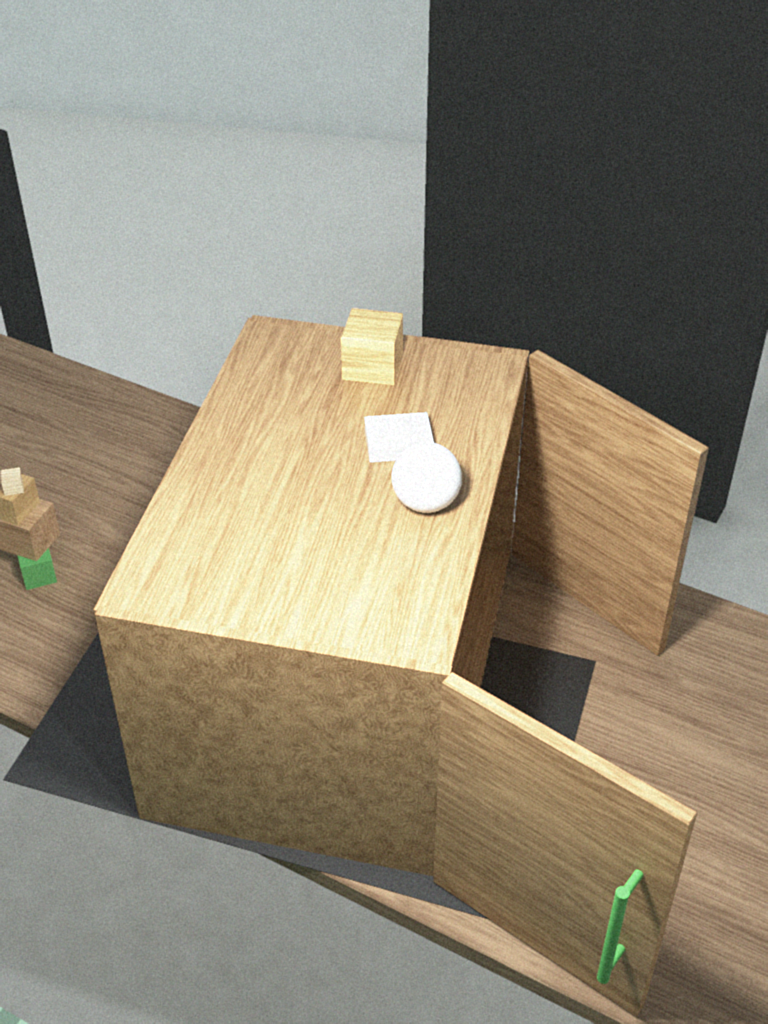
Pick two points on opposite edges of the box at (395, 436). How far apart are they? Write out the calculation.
True span ≈ 6.5 cm
Edge pixels: (366, 439), (431, 434)
Span in the image = sqrt((431 - 366)^2 + (439 - 434)^2) = 65 px
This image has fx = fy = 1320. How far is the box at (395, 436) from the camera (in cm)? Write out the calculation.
Depth = focal length * true span / span in the image = 1320 * 6.5 / 65 = 132.0 cm
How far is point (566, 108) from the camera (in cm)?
250.9
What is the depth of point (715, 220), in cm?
249.6
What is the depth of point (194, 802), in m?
1.340
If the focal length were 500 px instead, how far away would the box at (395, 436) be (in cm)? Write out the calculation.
Depth = focal length * true span / span in the image = 500 * 6.5 / 65 = 50.0 cm
